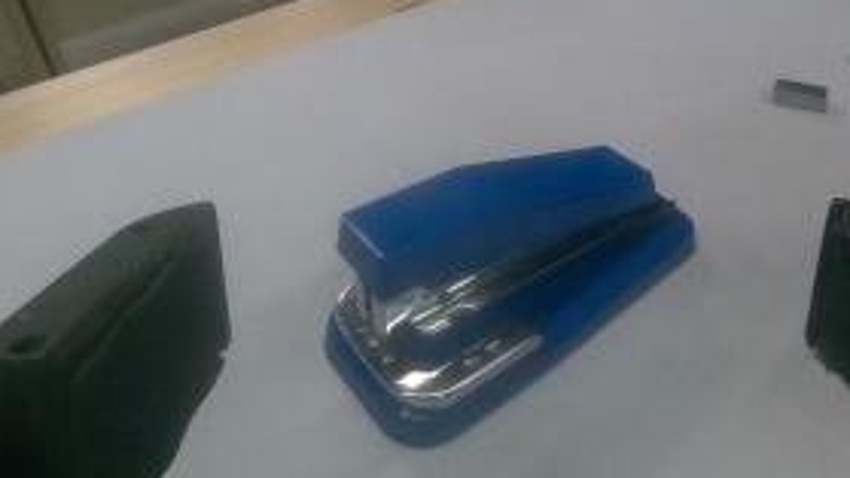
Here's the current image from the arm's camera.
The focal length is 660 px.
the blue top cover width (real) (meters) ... 0.027
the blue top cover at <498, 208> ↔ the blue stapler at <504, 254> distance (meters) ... 0.014
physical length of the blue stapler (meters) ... 0.116
